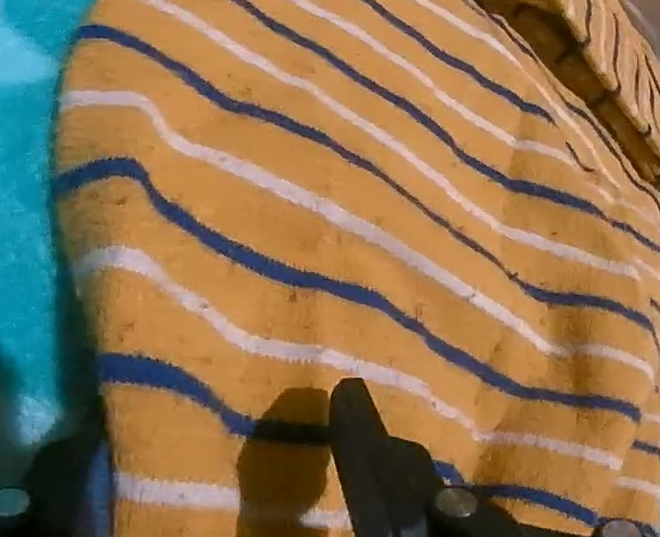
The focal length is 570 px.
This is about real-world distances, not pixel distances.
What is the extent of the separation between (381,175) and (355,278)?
0.037 metres

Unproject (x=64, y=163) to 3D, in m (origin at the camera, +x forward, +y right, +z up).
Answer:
(0.115, -0.059, 0.024)

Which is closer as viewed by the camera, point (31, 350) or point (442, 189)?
point (31, 350)

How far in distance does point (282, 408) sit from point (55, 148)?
0.264ft

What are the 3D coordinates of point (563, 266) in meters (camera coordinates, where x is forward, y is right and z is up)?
(0.209, 0.092, 0.000)

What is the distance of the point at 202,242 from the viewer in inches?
5.01

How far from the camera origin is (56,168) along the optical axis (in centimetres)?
11.6

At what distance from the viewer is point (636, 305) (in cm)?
20.3

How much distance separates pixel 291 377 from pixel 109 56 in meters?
0.090

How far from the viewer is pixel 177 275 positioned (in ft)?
0.384

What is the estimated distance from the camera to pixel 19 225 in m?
0.111

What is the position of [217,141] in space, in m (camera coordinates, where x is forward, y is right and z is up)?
(0.137, -0.028, 0.032)

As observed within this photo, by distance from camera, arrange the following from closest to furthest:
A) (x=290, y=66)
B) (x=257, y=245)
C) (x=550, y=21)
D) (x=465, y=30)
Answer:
(x=257, y=245) < (x=290, y=66) < (x=465, y=30) < (x=550, y=21)

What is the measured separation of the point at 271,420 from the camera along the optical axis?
0.126m

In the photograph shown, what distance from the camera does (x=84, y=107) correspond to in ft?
0.388

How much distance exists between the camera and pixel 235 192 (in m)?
0.137

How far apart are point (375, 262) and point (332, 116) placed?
0.046m

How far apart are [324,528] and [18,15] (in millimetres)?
150

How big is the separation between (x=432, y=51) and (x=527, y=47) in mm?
109

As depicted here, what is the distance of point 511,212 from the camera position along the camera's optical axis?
0.212 meters

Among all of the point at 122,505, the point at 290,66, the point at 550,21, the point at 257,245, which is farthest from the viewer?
the point at 550,21

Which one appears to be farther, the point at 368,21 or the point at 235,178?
the point at 368,21
